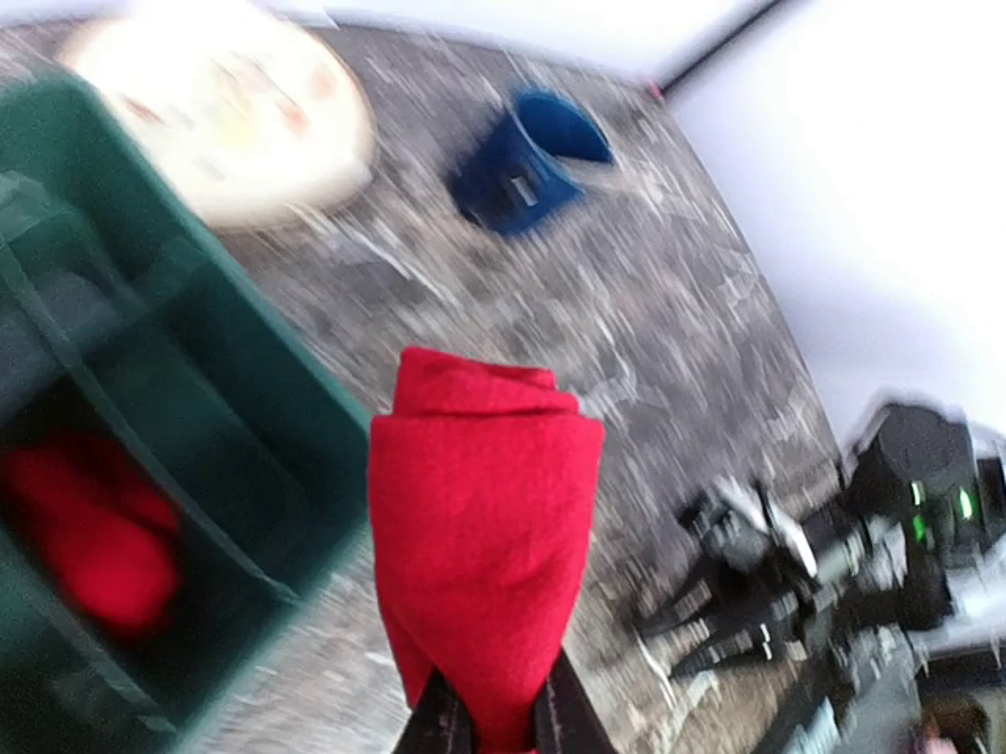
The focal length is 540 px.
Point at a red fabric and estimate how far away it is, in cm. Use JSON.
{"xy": [483, 454], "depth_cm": 7.5}
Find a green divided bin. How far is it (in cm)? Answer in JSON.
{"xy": [151, 346], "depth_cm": 21.4}
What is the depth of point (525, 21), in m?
0.500
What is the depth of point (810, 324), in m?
0.689
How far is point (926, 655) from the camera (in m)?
0.625
